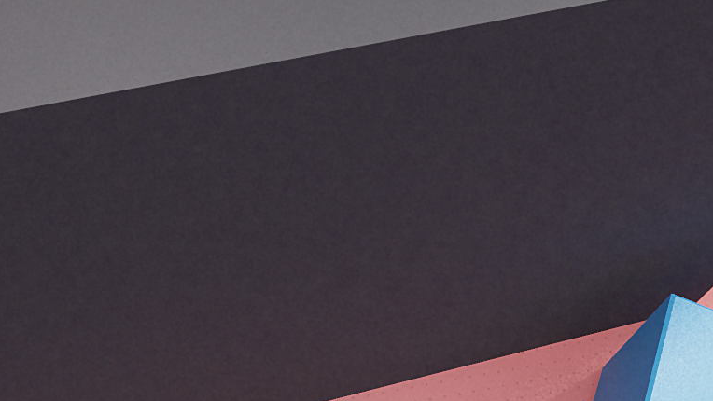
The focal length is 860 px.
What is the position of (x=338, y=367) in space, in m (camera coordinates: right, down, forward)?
(-0.011, 0.099, 0.512)

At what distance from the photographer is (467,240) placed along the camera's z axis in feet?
1.310

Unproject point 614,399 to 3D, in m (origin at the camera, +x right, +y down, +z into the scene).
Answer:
(0.152, 0.118, 0.515)

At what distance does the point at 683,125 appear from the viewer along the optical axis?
14.08 inches

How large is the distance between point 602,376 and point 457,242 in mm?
232

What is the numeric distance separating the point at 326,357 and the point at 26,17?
28.8cm

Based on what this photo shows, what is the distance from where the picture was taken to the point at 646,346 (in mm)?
487

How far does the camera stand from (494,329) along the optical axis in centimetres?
53.0

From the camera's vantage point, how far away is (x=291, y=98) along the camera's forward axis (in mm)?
266

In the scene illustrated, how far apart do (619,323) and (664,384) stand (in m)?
0.147

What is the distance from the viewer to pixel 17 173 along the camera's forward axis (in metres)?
0.261

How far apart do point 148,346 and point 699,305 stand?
291 millimetres

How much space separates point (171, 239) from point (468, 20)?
13.9 cm

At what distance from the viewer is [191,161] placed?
28.2 centimetres

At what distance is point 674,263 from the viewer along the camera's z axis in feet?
1.683

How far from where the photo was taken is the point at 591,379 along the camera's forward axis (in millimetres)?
583

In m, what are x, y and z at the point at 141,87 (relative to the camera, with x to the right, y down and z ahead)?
(-0.061, -0.032, 0.242)
